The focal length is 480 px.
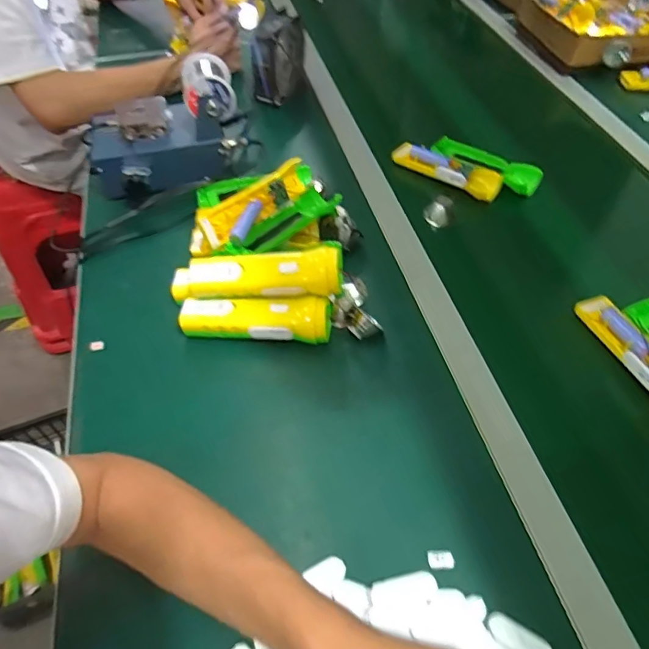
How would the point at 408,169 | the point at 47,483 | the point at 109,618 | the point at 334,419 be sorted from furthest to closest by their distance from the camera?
the point at 408,169 > the point at 334,419 > the point at 109,618 > the point at 47,483

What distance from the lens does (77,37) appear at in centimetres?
104.8

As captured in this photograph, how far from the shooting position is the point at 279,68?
831mm

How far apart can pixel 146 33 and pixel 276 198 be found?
0.758m

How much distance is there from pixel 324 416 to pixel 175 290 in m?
0.225

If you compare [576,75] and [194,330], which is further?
[576,75]

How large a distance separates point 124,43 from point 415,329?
38.83 inches

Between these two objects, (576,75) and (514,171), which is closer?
(514,171)

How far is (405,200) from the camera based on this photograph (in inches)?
33.58

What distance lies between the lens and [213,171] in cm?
70.4

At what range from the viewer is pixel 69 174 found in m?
1.023

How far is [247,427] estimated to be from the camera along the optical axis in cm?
51.4

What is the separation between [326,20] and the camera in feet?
5.514

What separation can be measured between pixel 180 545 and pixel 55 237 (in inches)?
42.59

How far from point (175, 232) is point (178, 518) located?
42.6 cm

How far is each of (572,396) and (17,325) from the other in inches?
62.36

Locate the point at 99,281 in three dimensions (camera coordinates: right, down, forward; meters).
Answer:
(-0.282, -0.054, 0.605)

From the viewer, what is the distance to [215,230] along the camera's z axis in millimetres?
592

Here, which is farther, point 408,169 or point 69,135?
point 69,135

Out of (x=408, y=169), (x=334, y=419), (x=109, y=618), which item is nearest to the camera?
(x=109, y=618)

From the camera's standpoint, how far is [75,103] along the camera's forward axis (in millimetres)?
795

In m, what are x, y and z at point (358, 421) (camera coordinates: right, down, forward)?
(0.036, 0.101, 0.507)

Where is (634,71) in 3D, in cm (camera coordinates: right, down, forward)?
(58.8, -48.0, 91.5)
